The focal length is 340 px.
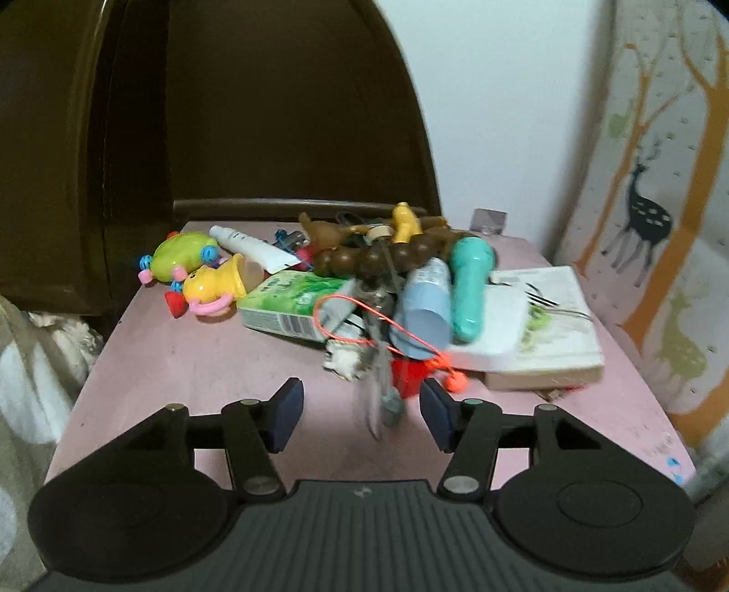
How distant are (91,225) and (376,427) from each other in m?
0.261

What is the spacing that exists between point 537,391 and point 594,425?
0.187 ft

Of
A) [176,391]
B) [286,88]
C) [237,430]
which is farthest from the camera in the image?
[286,88]

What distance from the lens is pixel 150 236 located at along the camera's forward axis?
0.305 m

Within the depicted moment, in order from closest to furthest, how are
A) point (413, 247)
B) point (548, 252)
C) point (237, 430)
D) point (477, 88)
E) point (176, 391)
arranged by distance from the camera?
1. point (237, 430)
2. point (176, 391)
3. point (413, 247)
4. point (477, 88)
5. point (548, 252)

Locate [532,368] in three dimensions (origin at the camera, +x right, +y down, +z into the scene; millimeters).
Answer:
(114, 44, 205)

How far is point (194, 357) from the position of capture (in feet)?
0.704

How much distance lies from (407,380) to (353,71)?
11.92 inches

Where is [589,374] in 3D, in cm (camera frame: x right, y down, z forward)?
(15.3, 4.8, 18.9)

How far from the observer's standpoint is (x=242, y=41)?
25.8 centimetres

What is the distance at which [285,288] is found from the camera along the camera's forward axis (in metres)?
0.234

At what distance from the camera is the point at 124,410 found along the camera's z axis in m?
0.169

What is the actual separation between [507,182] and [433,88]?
0.553 ft

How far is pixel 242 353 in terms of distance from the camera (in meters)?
0.224

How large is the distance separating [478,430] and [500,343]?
135 millimetres

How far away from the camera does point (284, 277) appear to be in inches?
9.83

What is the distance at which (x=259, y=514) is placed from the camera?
0.050m

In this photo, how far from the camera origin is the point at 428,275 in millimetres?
213

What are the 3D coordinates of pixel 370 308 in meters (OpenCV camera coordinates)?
(0.005, 0.004, 0.218)

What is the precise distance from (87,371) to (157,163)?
0.745ft

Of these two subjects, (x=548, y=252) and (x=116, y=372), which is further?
(x=548, y=252)

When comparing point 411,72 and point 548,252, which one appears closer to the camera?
point 411,72

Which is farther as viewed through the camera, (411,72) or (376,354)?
(411,72)
